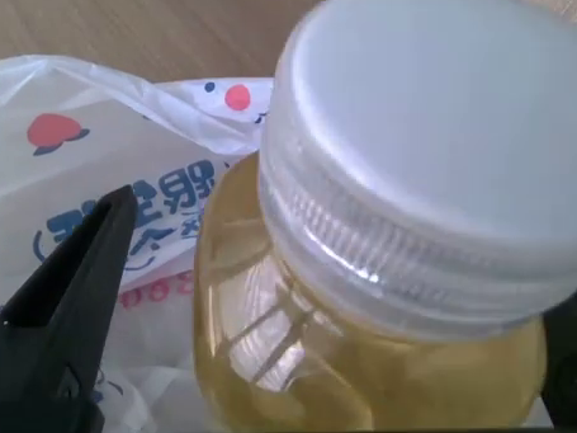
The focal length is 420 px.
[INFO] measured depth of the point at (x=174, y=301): 199mm
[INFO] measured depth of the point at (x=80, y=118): 211mm
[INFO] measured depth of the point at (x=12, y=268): 187mm
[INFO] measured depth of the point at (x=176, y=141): 224mm
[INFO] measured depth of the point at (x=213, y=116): 217mm
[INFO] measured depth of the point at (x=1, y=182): 193mm
